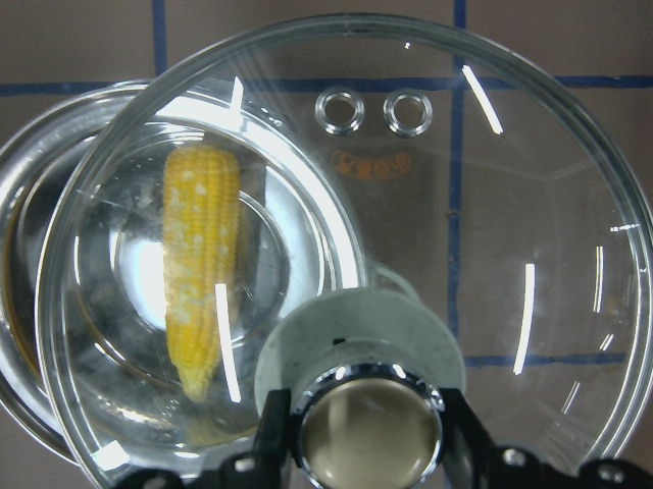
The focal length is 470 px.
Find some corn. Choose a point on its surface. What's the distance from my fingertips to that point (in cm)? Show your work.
Where the fingertips would meet: at (363, 415), depth: about 16.0 cm
Corn: at (202, 175), depth: about 29.8 cm
Ahead = object depth - fingertip depth = 29.8 - 16.0 = 13.8 cm
Right of the fingertips: about -9.1 cm
Down from the fingertips: about -10.1 cm
Distance = sqrt(ahead^2 + right^2 + down^2) = sqrt(13.8^2 + (-9.1)^2 + (-10.1)^2) = 19.4 cm
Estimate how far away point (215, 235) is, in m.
0.309
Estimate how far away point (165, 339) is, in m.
0.324
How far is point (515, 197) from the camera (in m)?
0.398
